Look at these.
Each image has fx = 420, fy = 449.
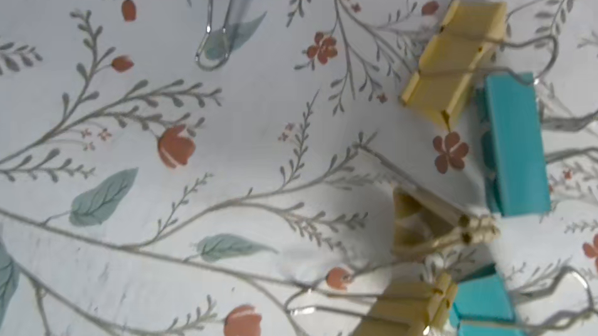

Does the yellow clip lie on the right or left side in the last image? Right.
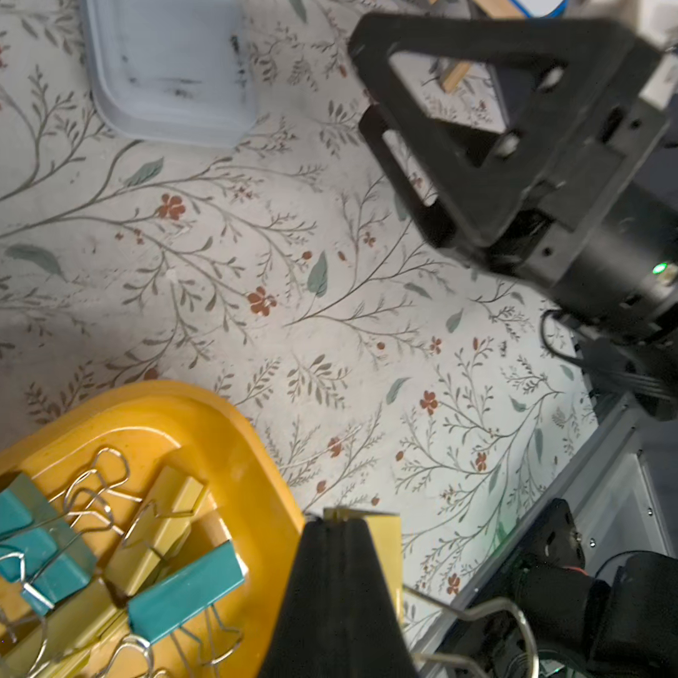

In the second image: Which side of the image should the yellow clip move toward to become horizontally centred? Right.
